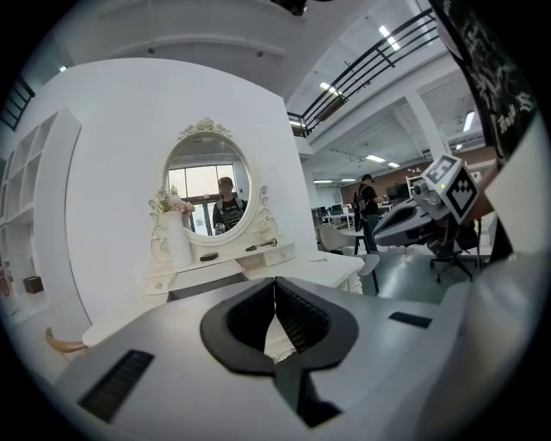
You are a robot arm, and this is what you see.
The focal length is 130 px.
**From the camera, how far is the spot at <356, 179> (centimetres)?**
462.9 cm

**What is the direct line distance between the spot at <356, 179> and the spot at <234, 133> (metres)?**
5.425 m

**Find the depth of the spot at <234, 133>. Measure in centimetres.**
67.9 cm

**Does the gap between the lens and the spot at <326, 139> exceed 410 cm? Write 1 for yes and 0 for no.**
0

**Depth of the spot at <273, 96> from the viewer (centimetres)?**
87.5 cm

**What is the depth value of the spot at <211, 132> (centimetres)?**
60.4 cm

